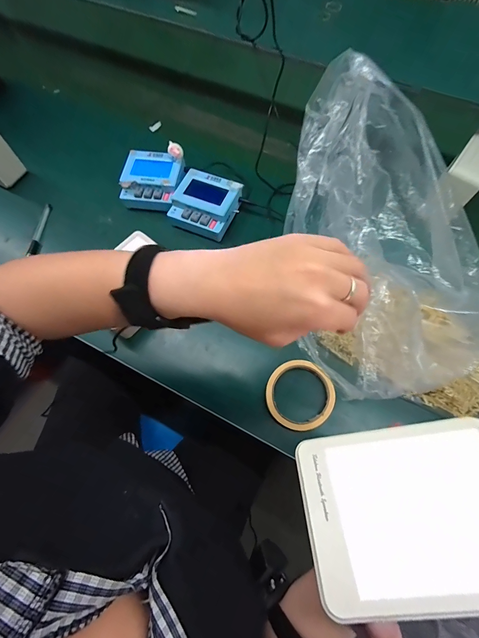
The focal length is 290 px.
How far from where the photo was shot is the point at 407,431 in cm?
22.2

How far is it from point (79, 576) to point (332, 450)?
17.2 centimetres

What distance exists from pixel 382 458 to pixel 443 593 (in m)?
0.074

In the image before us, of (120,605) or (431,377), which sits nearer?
(120,605)

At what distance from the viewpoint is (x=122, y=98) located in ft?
2.269

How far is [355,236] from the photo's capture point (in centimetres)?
25.9

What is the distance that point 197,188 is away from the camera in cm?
51.6

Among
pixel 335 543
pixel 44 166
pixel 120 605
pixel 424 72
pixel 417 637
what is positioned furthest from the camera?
pixel 424 72

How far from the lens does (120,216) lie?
1.846 ft

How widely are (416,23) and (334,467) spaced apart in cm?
112.3

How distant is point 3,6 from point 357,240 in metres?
1.651

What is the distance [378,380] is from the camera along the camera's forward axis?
0.309 m

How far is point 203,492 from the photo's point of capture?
2.037 feet

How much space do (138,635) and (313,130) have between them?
374 millimetres

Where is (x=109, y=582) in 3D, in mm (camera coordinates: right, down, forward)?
(-66, 134, 150)

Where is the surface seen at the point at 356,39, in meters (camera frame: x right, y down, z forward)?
(0.334, -0.799, 0.844)

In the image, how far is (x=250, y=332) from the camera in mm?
218

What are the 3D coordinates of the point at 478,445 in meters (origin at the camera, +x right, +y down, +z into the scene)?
(0.166, 0.088, 0.204)

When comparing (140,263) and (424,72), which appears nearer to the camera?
(140,263)

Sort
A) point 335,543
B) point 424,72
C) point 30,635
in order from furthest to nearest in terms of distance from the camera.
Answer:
point 424,72 > point 335,543 > point 30,635

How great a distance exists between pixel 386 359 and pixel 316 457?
0.481 ft

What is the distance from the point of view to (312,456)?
226 mm

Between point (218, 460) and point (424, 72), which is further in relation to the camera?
point (424, 72)
